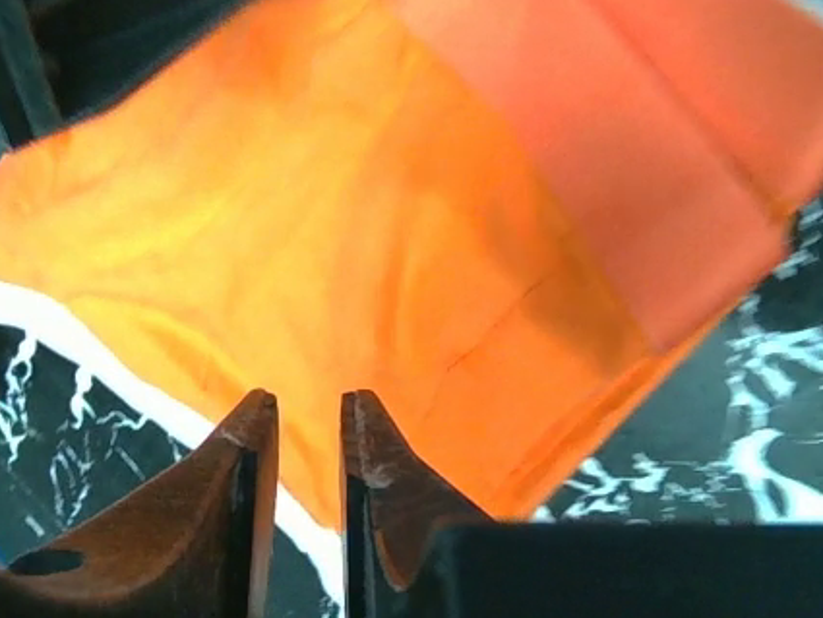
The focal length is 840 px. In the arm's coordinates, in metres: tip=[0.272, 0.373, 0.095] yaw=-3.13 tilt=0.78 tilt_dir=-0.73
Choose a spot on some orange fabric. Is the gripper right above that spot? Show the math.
Orange fabric: at (434, 200)
Going straight down, the gripper lands at: (474, 298)
Error right in the picture: about -0.012 m
Error up in the picture: about 0.021 m
Picture right, in the arm's axes = (cos(yaw), sin(yaw)) = (cos(-3.13), sin(-3.13)) = (-1.000, -0.012)
Picture up, in the arm's axes = (-sin(yaw), cos(yaw)) = (0.012, -1.000)
Move = error right * picture right + error up * picture up = -0.012 * (-1.000, -0.012) + 0.021 * (0.012, -1.000) = (0.012, -0.021) m
New position = tip + move = (0.272, 0.373) + (0.012, -0.021) = (0.284, 0.352) m
Distance to move = sqrt(0.012^2 + (-0.021)^2) = 0.024 m
Lined up (within 0.02 m)? 0.024 >= 0.02, so no
